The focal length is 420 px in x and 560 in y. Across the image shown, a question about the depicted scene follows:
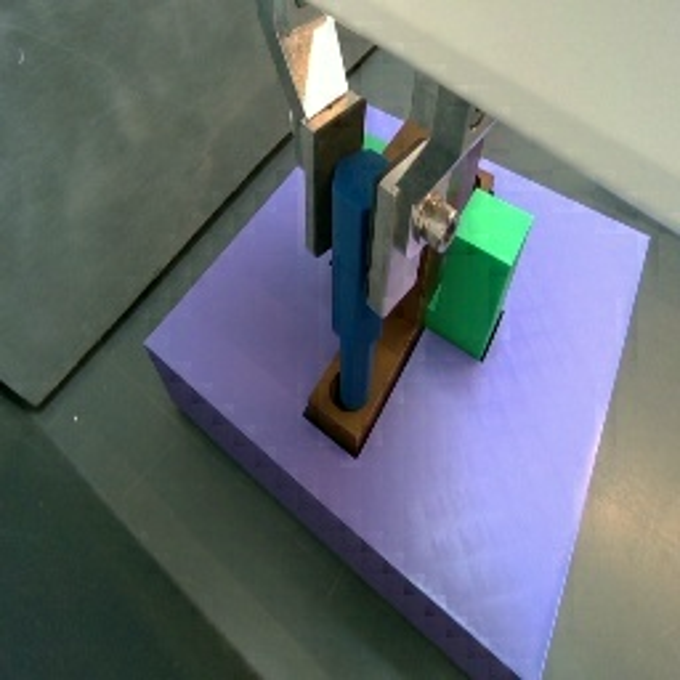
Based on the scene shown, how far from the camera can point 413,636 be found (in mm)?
216

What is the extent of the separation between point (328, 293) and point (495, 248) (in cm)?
10.0

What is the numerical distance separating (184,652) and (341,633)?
0.269 feet

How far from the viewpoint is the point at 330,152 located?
13.4cm

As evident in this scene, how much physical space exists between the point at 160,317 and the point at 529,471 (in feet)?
0.87

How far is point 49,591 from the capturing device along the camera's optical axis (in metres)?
0.23

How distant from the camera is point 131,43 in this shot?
323 mm

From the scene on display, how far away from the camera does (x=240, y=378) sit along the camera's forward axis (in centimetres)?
22.8

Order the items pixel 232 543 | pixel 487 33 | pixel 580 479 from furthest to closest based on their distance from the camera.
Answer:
pixel 232 543, pixel 580 479, pixel 487 33

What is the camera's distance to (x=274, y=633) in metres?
0.22

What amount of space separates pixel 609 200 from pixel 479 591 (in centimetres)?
31.7

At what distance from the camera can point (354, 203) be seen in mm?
129

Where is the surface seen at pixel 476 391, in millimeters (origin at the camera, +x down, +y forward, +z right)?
(19, 220, 77)

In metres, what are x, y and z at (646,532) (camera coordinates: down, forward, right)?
(0.082, 0.237, 0.181)

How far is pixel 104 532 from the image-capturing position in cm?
24.5

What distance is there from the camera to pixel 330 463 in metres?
0.20

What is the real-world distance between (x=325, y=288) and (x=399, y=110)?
25.3 cm

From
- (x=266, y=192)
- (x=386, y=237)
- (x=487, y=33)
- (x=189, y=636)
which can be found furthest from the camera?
(x=266, y=192)

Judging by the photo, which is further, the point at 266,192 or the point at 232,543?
the point at 266,192

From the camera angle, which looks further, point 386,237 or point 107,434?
point 107,434

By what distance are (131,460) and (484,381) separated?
219 millimetres

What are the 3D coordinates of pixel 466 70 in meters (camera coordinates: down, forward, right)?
(-0.034, 0.069, 0.022)

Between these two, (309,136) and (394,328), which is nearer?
(309,136)
